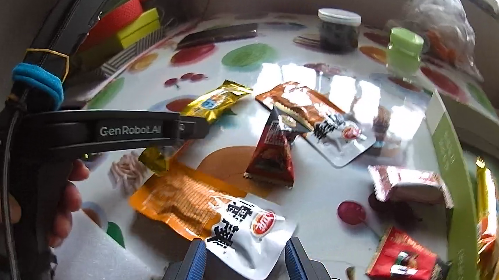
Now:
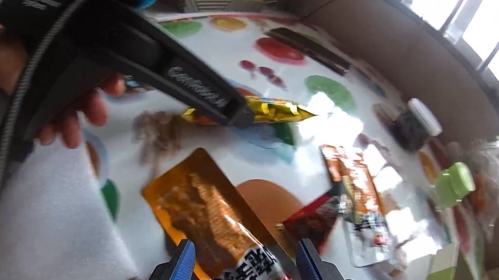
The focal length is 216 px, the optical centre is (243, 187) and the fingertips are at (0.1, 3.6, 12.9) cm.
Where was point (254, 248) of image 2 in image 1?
[230, 202]
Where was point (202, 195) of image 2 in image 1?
[177, 186]
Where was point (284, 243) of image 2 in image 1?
[254, 188]
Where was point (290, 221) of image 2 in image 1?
[250, 165]
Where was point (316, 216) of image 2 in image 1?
[267, 146]
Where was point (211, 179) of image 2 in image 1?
[179, 173]
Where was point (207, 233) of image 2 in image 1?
[188, 206]
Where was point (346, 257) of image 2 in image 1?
[325, 163]
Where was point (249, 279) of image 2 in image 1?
[237, 224]
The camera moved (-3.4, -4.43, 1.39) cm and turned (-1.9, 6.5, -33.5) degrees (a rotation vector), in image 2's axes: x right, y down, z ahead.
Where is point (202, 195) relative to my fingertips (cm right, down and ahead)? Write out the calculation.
Same point in image 1: (177, 186)
Lens distortion: small
With the camera's turn undone = (177, 186) rotated by (1.9, -6.5, 33.5) degrees = (165, 134)
Shift in y = 134 - 195 = -61 px
Pixels from centre = 134 - 187 = -53 px
Depth = (focal length × move down - pixels from centre × move ahead) / shift = (216 × (-4.43) - (-53) × 1.39) / (-61) = (-956.88 - (-73.67)) / (-61) = -883.21 / (-61) = 14.5 cm
Right of the camera = (x - centre x) × depth / focal length = (202 - 243) × 14.5 / 216 = -2.8 cm
Down from the camera = (y - centre y) × depth / focal length = (195 - 187) × 14.5 / 216 = 0.5 cm
From the fingertips = (right, down, depth) - fingertips = (-2.8, 0.5, 14.5) - (0.1, 3.6, 12.9) = (-2.9, -3.1, 1.6) cm
If I closed now, would that point be between the fingertips? no
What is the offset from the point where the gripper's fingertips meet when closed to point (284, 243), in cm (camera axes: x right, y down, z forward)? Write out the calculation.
Same point in image 1: (254, 188)
Lens distortion: small
With the camera's turn undone = (254, 188) rotated by (1.9, -6.5, 33.5) degrees = (230, 180)
Shift in y = 180 - 243 = -63 px
Pixels from centre = 180 - 187 = -7 px
Depth = (focal length × move down - pixels from centre × move ahead) / shift = (216 × (-4.43) - (-7) × 1.39) / (-63) = (-956.88 - (-9.73)) / (-63) = -947.15 / (-63) = 15.0 cm
Right of the camera = (x - centre x) × depth / focal length = (284 - 243) × 15.0 / 216 = 2.8 cm
Down from the camera = (y - centre y) × depth / focal length = (243 - 187) × 15.0 / 216 = 3.9 cm
From the fingertips = (right, down, depth) - fingertips = (2.8, 3.9, 15.0) - (0.1, 3.6, 12.9) = (2.7, 0.3, 2.1) cm
If I closed now, would that point be between the fingertips? no
